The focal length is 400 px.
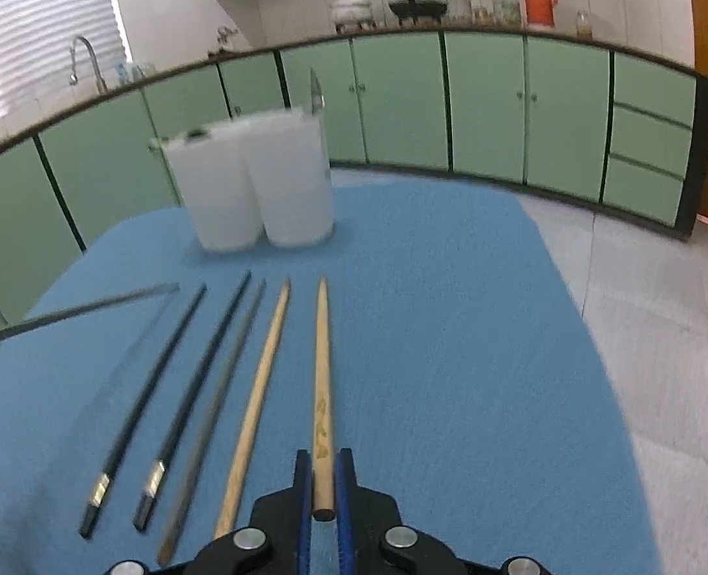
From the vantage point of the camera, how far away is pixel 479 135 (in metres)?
1.69

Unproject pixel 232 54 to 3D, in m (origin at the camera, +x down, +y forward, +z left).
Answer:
(-1.225, 1.713, 0.576)

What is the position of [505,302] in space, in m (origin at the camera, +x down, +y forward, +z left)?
(0.008, 0.283, -0.114)

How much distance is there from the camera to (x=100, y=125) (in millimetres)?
1241

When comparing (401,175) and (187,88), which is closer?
(187,88)

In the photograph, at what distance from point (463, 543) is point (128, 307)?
345 millimetres

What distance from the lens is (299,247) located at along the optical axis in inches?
15.13

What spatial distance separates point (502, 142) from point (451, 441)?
5.729 feet

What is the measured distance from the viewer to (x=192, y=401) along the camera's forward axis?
23.0cm

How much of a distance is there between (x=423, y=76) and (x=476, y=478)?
1858 mm

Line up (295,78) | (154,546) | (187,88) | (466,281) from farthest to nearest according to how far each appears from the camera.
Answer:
(295,78) → (187,88) → (466,281) → (154,546)

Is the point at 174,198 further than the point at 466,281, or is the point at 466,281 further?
the point at 174,198

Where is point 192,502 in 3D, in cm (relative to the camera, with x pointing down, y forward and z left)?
(11.0, 17.2, 8.4)

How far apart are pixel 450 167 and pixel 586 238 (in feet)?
2.48

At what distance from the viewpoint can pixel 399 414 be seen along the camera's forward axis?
21.0cm

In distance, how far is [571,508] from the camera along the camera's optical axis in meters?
0.15

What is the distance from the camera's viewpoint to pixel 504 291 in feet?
0.97

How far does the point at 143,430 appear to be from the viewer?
0.705 ft

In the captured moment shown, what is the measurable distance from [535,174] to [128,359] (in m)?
1.79

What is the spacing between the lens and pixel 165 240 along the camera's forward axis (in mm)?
456

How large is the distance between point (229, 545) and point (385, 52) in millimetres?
2012

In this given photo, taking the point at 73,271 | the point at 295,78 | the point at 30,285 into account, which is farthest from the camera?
the point at 295,78

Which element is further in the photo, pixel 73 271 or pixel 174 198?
pixel 174 198
